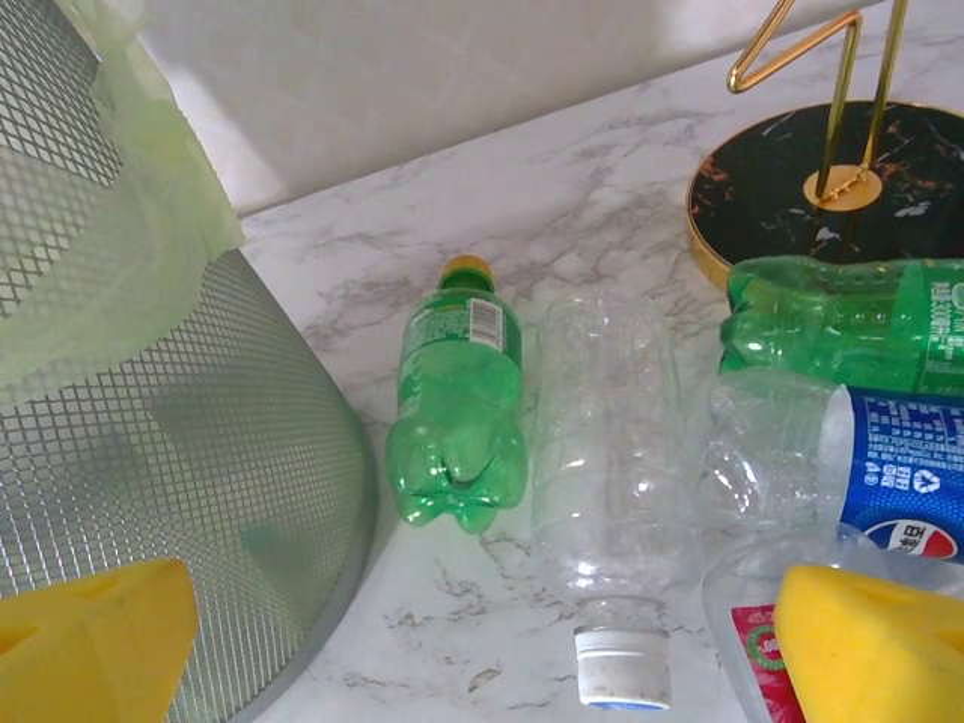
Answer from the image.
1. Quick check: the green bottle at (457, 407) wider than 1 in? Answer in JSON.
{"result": true}
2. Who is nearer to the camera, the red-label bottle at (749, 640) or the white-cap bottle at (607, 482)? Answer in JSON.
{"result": "red-label bottle"}
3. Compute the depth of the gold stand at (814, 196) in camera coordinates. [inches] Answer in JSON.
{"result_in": 12.1}
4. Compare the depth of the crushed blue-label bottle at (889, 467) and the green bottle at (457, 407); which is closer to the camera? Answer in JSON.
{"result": "crushed blue-label bottle"}
